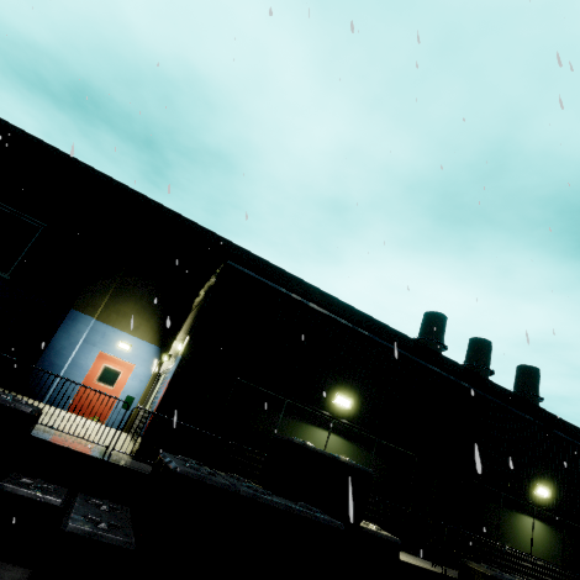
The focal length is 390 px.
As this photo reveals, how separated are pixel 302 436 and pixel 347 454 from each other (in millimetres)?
1434

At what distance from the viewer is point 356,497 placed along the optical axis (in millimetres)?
7610

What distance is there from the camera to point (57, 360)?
15.3m

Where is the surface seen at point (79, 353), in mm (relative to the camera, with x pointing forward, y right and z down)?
(15860, -8321, 2546)

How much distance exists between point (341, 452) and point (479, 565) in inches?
152

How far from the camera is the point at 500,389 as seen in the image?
23335 mm

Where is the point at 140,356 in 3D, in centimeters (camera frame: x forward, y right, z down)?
(1671, -626, 279)

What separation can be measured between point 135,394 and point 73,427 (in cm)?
597

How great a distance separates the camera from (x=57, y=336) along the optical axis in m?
15.5

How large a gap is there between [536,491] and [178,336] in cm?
1404

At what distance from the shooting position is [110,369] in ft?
53.4

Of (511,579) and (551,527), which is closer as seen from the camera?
(511,579)

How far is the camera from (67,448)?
22.5 ft

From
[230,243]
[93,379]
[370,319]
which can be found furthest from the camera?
[370,319]

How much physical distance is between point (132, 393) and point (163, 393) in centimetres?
813

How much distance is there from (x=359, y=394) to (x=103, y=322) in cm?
1111

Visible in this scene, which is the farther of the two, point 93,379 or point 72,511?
point 93,379

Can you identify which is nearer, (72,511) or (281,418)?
(72,511)

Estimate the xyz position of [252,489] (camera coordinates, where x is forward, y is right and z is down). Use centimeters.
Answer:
(635, -60, 319)

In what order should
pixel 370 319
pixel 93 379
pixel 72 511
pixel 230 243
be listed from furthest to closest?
1. pixel 370 319
2. pixel 230 243
3. pixel 93 379
4. pixel 72 511

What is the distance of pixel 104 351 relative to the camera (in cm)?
1622

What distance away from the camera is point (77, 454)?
271 inches

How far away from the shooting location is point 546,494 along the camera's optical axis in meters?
12.9
